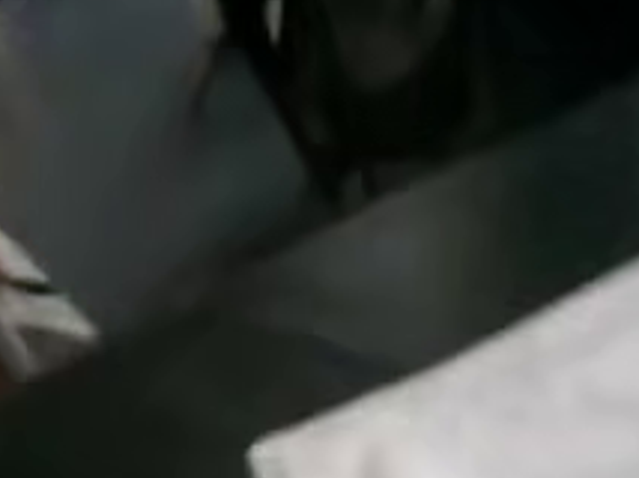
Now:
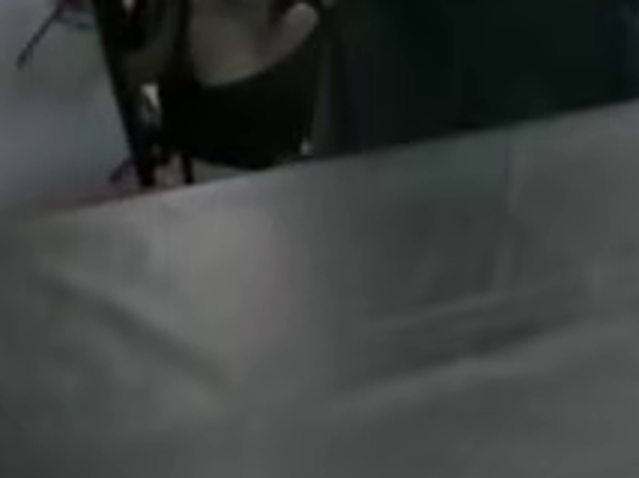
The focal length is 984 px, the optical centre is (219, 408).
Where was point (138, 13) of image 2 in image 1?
[286, 46]
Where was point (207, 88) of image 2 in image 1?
[367, 93]
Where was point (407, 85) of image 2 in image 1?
[556, 37]
